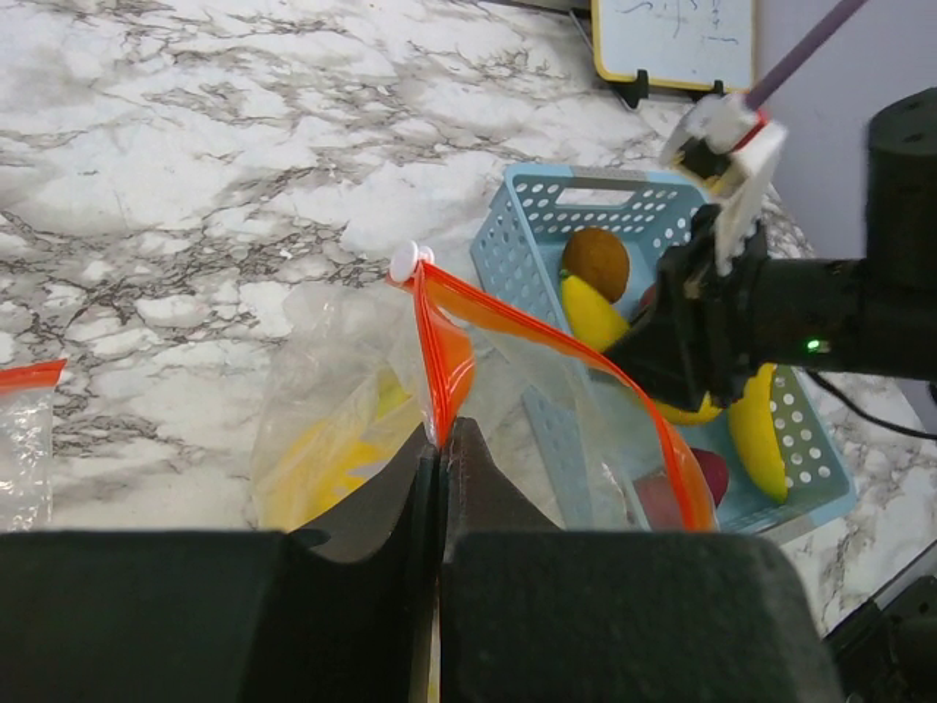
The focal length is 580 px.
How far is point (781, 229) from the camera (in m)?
0.703
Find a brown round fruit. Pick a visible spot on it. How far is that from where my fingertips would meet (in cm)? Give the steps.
Where the fingertips would meet: at (446, 430), depth: about 14.9 cm
Brown round fruit: at (593, 255), depth: about 45.4 cm
Forward = object depth - fingertip depth = 45.4 - 14.9 = 30.5 cm
Right of the fingertips: about 10.2 cm
Down from the fingertips: about -10.1 cm
Straight-line distance = sqrt(forward^2 + right^2 + down^2) = sqrt(30.5^2 + 10.2^2 + (-10.1)^2) = 33.7 cm
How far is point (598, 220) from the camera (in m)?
0.492
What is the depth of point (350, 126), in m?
0.469
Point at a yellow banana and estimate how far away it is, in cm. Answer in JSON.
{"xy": [750, 416], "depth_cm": 42.9}
